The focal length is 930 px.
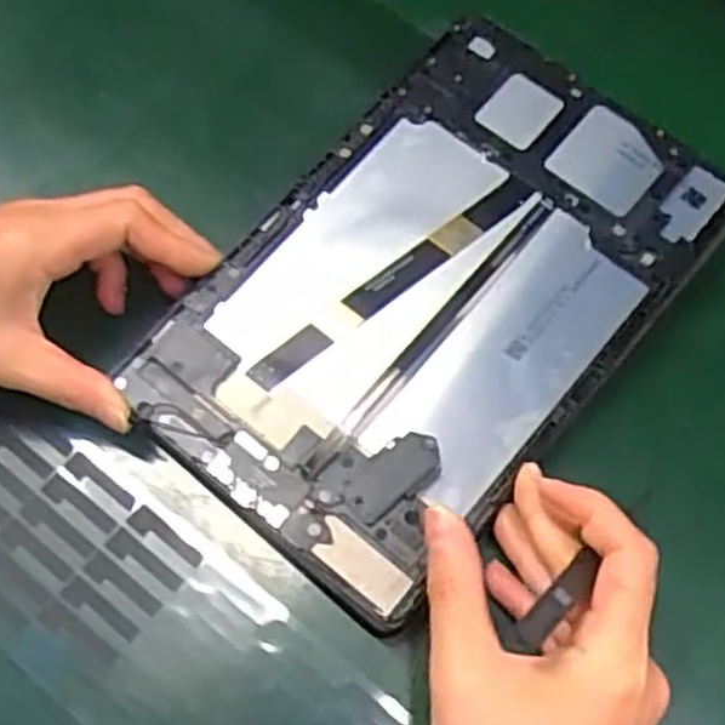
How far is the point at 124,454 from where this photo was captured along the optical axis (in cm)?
38.8

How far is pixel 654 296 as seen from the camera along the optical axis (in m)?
0.388

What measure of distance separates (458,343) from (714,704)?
0.172 meters

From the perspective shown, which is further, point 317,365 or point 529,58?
point 529,58

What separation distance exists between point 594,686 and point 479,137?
24.4cm

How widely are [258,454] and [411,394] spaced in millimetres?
65

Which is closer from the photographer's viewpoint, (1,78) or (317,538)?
(317,538)

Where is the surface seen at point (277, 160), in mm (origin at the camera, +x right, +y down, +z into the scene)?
(-43, -100, 466)

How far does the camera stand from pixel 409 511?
352mm

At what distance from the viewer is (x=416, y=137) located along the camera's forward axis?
0.423 metres

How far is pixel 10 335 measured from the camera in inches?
14.30

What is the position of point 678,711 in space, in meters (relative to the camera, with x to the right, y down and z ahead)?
(0.121, 0.134, 0.353)

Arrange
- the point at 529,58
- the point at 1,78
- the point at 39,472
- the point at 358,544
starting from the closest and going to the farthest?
1. the point at 358,544
2. the point at 39,472
3. the point at 529,58
4. the point at 1,78

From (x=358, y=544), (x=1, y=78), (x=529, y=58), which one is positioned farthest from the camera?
(x=1, y=78)

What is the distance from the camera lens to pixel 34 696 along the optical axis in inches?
14.02

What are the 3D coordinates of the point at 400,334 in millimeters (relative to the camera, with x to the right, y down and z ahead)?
(15, -11, 375)

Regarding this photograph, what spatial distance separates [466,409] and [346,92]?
18.7cm

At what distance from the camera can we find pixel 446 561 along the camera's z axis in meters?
0.311

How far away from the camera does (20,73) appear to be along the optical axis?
479mm

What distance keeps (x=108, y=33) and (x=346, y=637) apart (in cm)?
32.6

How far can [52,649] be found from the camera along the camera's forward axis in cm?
36.2

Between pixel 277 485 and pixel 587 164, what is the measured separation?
0.194 metres
